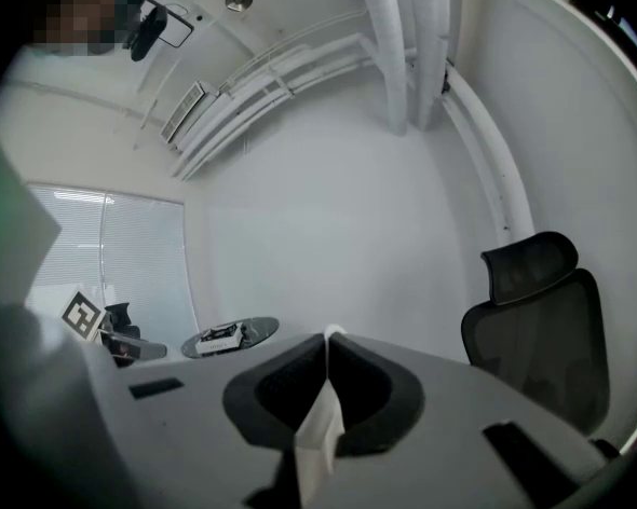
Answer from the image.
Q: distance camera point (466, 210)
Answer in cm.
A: Close to 87.4 cm.
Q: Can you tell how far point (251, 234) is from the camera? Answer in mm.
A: The depth is 1717 mm.
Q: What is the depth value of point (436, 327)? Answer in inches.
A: Looks like 38.4 in.
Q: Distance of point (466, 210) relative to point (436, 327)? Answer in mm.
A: Looks like 876 mm.
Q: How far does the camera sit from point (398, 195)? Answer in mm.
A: 1087 mm, roughly.
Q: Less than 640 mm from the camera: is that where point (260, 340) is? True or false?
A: false
